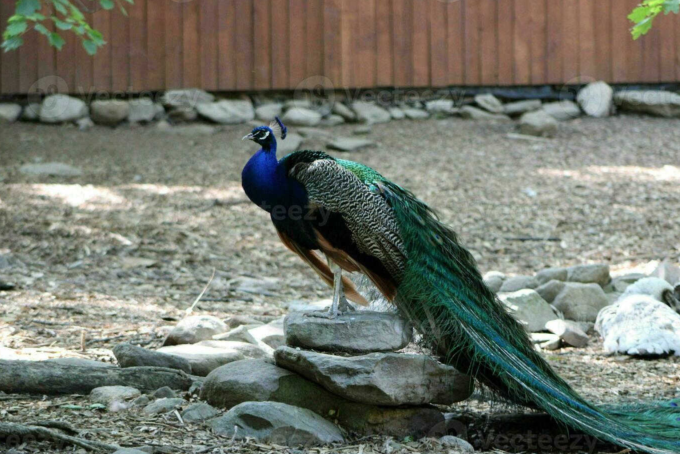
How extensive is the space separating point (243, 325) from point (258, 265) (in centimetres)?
227

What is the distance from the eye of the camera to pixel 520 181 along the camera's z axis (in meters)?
10.6

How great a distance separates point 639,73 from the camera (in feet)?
42.8

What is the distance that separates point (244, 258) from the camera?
8.43 m

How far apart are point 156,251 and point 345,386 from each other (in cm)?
453

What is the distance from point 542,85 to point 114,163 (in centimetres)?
718

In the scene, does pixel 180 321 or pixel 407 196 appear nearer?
pixel 407 196

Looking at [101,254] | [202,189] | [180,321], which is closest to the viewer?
[180,321]

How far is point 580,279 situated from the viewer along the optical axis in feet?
23.9

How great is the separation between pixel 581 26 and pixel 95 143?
814cm

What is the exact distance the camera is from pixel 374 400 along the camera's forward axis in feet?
14.1

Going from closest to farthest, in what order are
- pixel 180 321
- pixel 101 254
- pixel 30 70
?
pixel 180 321 → pixel 101 254 → pixel 30 70

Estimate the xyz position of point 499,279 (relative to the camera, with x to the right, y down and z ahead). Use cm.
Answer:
(151, 49, 728)

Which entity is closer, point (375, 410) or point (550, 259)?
point (375, 410)

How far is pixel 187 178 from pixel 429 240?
22.0 feet

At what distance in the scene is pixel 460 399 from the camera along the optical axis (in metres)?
4.52

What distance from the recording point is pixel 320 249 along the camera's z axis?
4.69 meters

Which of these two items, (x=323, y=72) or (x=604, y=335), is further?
(x=323, y=72)

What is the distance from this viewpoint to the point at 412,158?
1135 centimetres

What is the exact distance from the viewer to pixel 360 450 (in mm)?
4046

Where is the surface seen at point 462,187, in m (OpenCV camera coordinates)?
(1.65, -0.53, 10.38)

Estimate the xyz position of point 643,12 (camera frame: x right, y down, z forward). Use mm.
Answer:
(2061, -1455, 5207)

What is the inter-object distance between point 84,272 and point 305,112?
19.7 ft
